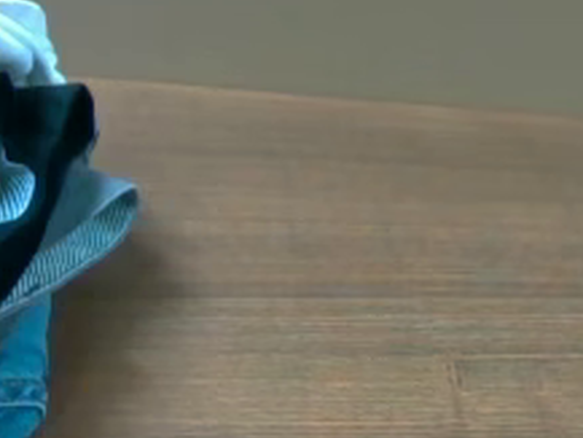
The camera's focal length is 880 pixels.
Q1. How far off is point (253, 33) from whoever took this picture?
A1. roughly 0.599 m

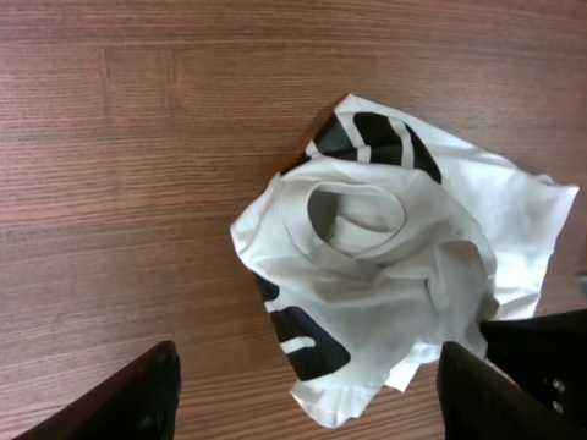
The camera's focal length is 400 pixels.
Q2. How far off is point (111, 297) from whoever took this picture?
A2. roughly 0.260 m

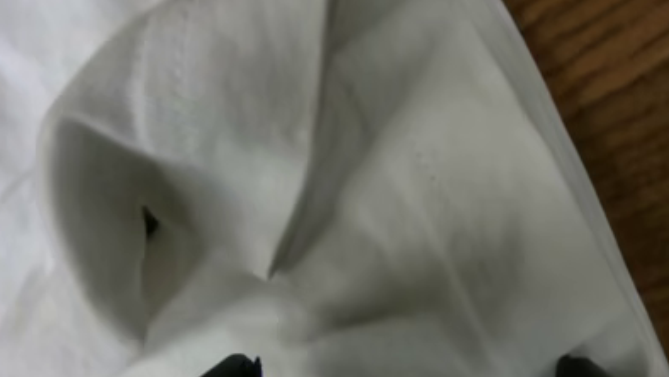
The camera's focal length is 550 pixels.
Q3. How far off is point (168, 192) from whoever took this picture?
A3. roughly 0.133 m

